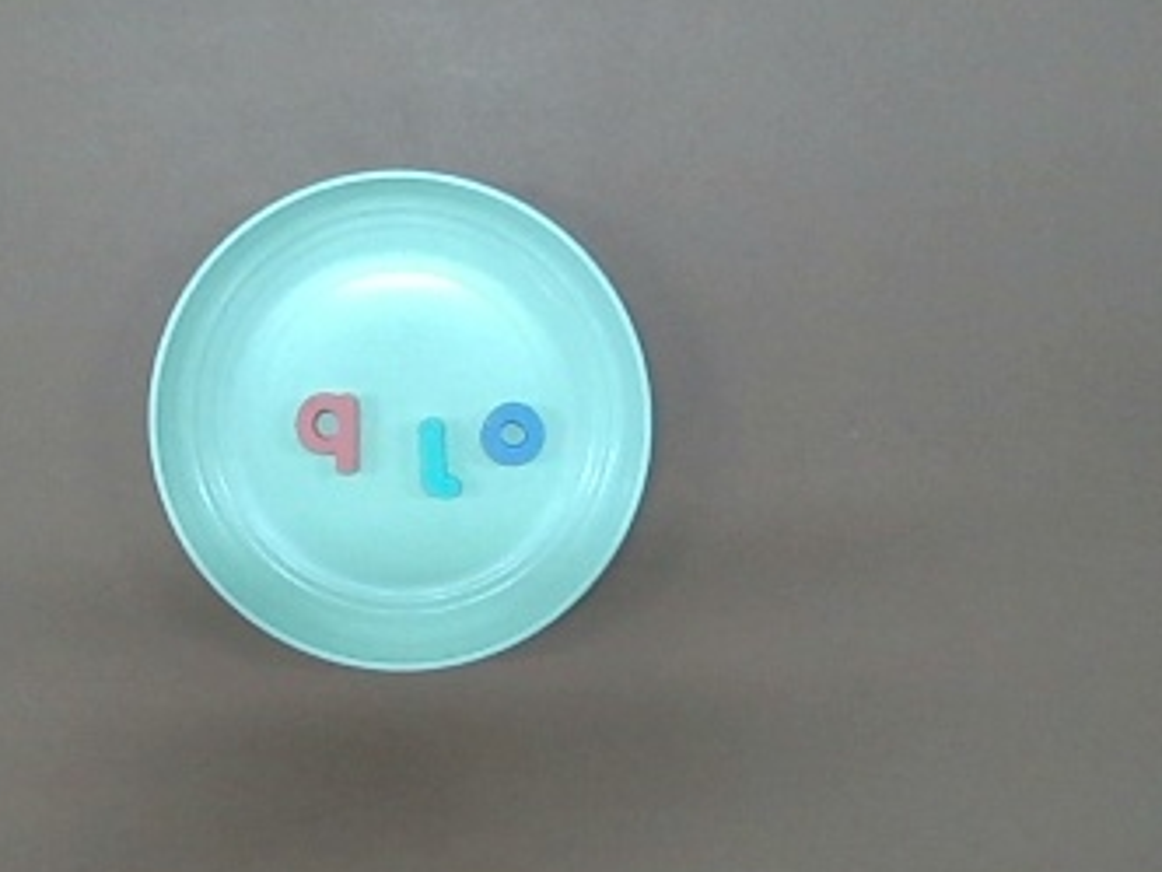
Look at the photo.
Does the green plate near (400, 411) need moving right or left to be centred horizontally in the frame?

right

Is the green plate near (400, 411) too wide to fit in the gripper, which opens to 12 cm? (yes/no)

yes

